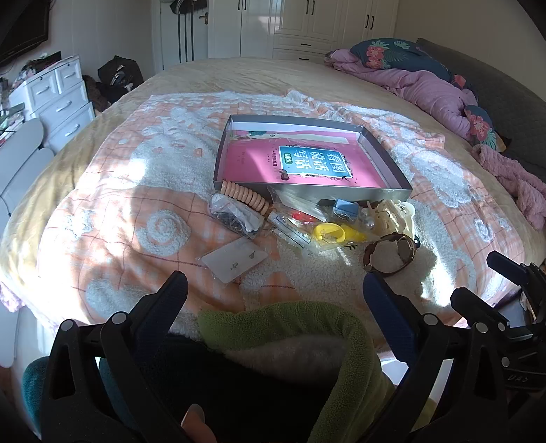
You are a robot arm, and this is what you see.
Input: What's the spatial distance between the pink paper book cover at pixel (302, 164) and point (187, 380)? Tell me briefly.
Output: Roughly 0.340 m in a straight line.
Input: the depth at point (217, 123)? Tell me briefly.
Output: 0.450 m.
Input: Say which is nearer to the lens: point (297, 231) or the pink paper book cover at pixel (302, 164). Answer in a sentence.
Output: Point (297, 231) is nearer the lens.
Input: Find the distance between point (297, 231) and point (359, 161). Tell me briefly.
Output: About 0.242 m apart.
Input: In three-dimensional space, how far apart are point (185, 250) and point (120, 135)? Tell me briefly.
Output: 0.407 m or so.
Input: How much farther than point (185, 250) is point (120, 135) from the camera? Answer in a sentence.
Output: My estimate is 0.176 m.
